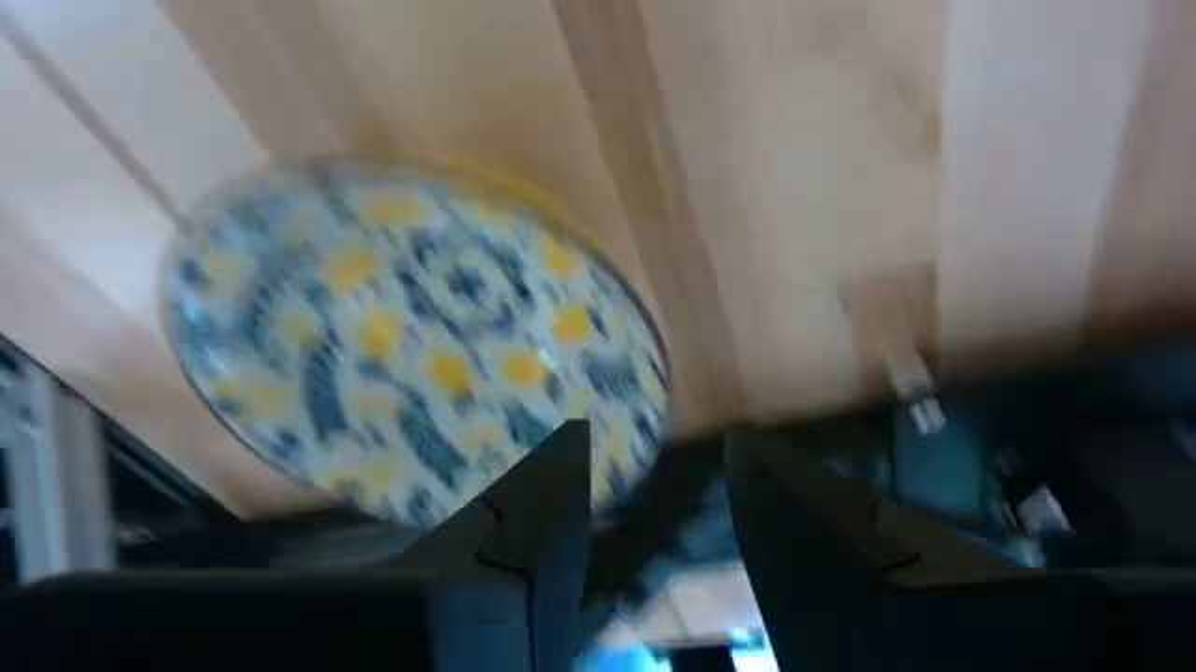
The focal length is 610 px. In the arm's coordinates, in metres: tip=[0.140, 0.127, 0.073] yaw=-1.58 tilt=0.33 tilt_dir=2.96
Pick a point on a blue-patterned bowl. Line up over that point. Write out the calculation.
Blue-patterned bowl: at (400, 325)
Where the gripper would land: (656, 214)
Error right in the image ≈ -0.077 m
Error up in the image ≈ -0.030 m
Image right, in the arm's axes = (cos(yaw), sin(yaw)) = (cos(-1.58), sin(-1.58)) = (-0.009, -1.000)
Image up, in the arm's axes = (-sin(yaw), cos(yaw)) = (1.000, -0.009)
Move = error right × image right + error up × image up = -0.077 × (-0.009, -1.000) + (-0.030) × (1.000, -0.009) = (-0.029, 0.077) m
Target = tip + move = (0.140, 0.127) + (-0.029, 0.077) = (0.111, 0.204) m
Length of the move = √((-0.029)² + 0.077²) = 0.082 m
Already lined up (within 0.02 m)? 0.082 ≥ 0.02, so no
